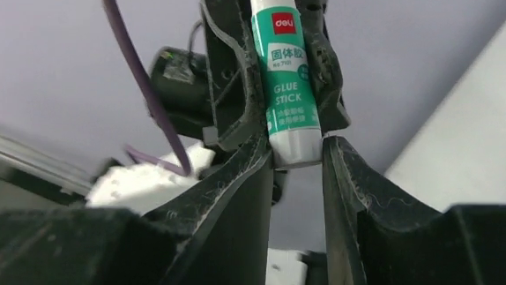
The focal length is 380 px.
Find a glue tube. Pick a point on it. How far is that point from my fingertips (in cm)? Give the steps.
Where the fingertips would meet: pixel (298, 142), depth ≈ 14.9 cm
Glue tube: pixel (293, 131), depth ≈ 12.8 cm
Ahead = object depth − fingertip depth = 12.8 − 14.9 = -2.1 cm
Right of the fingertips ≈ -0.1 cm
Down from the fingertips ≈ -0.6 cm
Straight-line distance = √(ahead² + right² + down²) = √((-2.1)² + (-0.1)² + (-0.6)²) = 2.2 cm
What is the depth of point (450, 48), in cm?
67.9
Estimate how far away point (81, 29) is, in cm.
66.3
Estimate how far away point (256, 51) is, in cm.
14.4
